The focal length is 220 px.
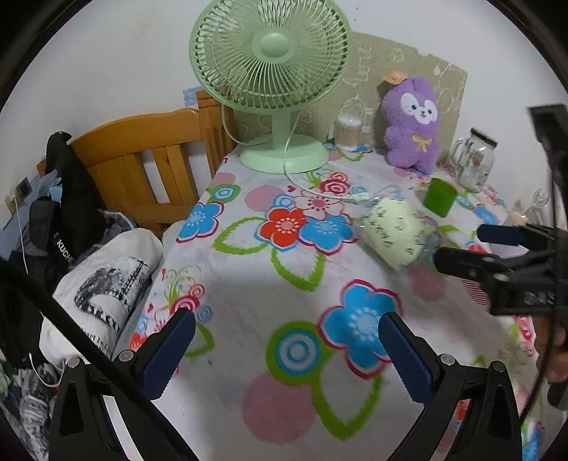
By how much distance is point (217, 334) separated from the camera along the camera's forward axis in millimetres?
174

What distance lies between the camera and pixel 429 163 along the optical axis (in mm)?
366

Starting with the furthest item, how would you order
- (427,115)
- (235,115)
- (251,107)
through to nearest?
(235,115)
(427,115)
(251,107)

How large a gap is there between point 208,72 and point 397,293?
0.352 m

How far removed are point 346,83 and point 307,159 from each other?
0.720ft

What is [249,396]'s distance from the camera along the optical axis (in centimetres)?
13.9

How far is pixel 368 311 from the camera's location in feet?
0.618

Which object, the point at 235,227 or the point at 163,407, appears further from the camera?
the point at 235,227

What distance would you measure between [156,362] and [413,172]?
49.7 centimetres

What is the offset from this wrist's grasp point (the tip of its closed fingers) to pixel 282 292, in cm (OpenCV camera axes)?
(-0.4, 0.8, 7.4)

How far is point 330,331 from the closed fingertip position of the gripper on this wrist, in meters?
0.071

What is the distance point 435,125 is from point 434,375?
1.555ft

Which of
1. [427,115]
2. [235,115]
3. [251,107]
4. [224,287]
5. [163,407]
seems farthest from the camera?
[235,115]

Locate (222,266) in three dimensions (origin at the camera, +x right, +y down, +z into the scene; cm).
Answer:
(-6.8, 2.0, 22.6)

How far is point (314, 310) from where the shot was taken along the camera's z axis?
7.54 inches

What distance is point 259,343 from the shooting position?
0.170 meters

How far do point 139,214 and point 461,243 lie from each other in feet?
2.809

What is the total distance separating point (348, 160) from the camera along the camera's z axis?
1.324ft

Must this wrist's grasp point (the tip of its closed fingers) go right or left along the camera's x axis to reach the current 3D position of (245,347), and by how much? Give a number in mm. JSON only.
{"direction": "left", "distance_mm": 34}

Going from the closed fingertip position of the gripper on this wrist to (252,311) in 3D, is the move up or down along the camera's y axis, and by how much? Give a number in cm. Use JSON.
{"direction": "down", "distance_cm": 2.3}

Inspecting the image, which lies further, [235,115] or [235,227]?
[235,115]

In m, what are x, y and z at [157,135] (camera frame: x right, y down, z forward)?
(-0.320, -0.279, 0.424)

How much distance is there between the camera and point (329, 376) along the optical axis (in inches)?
5.90

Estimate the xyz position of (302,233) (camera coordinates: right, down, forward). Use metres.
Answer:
(0.019, -0.017, 0.259)

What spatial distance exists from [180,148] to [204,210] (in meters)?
0.298

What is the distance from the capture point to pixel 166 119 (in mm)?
394
